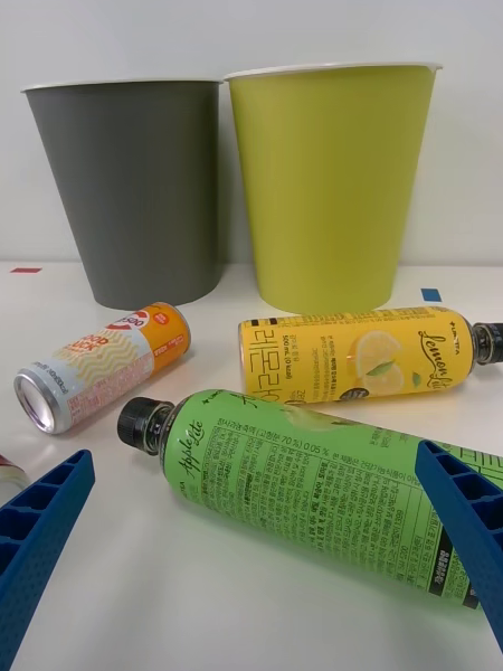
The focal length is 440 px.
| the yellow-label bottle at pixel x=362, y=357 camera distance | 0.297 m |
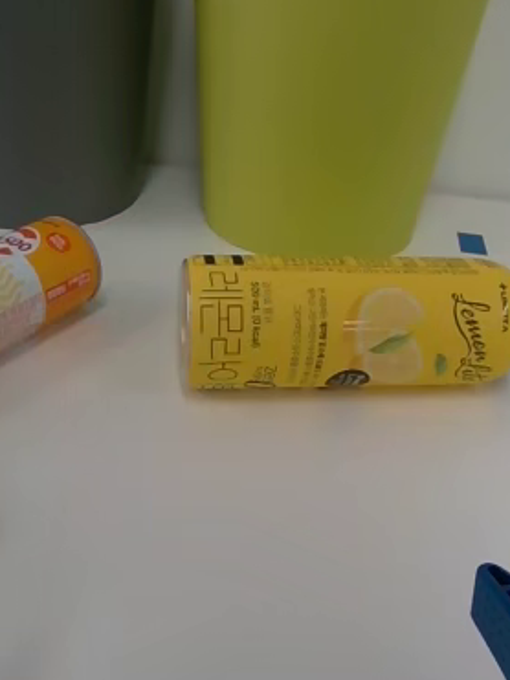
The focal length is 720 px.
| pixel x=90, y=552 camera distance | 0.262 m |
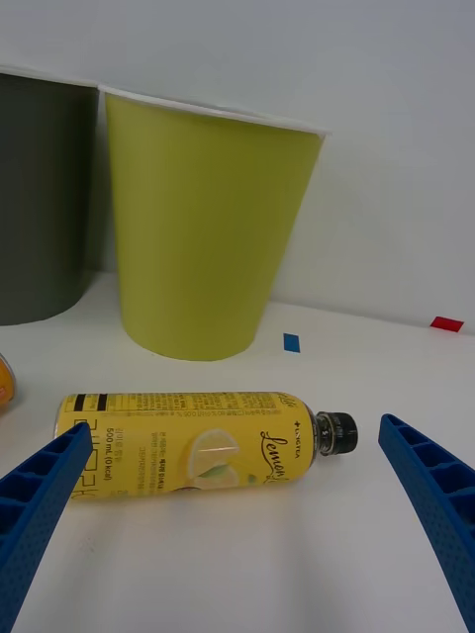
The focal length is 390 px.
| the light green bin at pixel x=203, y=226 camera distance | 0.319 m |
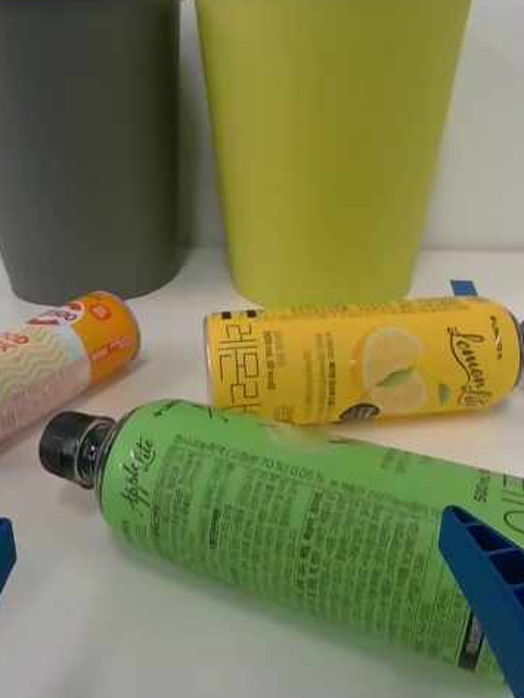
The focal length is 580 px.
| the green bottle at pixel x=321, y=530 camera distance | 0.184 m |
